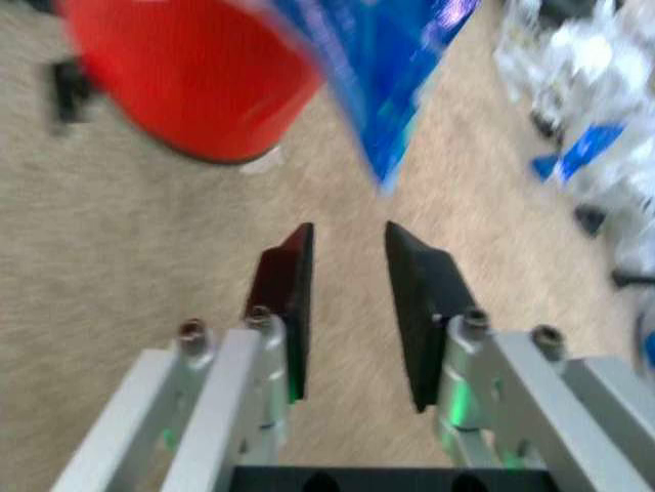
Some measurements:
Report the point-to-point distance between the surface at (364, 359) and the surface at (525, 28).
80.0 centimeters.
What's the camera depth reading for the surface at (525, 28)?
81.3 centimeters.
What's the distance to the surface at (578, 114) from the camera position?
79.0 centimeters.
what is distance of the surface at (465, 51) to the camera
72.5 centimeters.
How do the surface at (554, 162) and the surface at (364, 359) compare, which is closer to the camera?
The surface at (364, 359).
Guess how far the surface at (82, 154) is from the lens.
32.1 centimeters.
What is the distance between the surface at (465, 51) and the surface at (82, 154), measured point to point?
72.3 centimeters.
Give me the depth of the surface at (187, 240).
33.9 centimeters.
